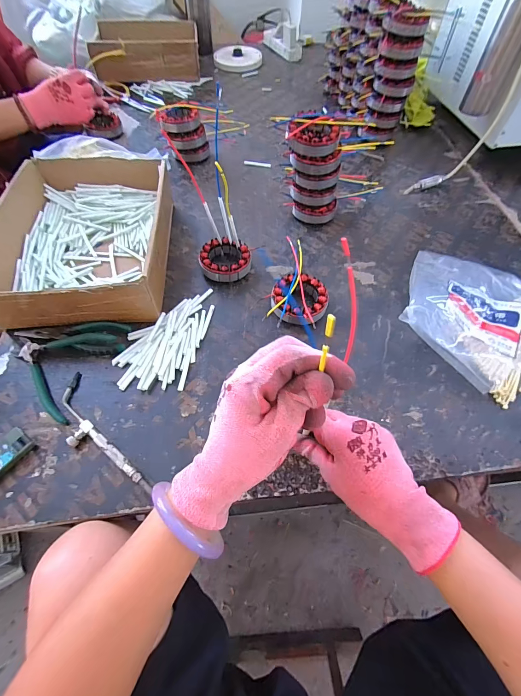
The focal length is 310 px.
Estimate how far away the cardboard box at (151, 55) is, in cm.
95.0
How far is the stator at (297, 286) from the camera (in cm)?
50.5
